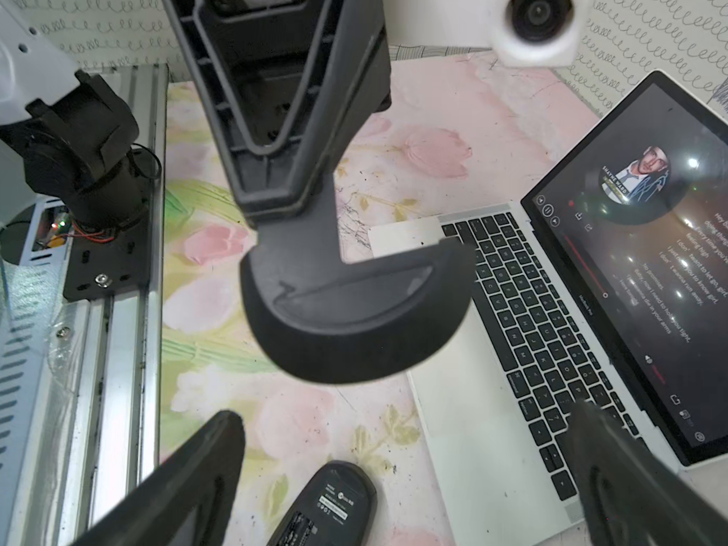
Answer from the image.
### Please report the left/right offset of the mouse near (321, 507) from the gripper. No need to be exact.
Left: 0.06 metres.

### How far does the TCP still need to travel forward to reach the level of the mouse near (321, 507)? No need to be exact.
Approximately 0.08 metres.

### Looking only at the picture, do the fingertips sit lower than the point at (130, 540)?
No.

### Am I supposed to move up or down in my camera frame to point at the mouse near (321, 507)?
Down.

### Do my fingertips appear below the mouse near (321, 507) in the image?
No.

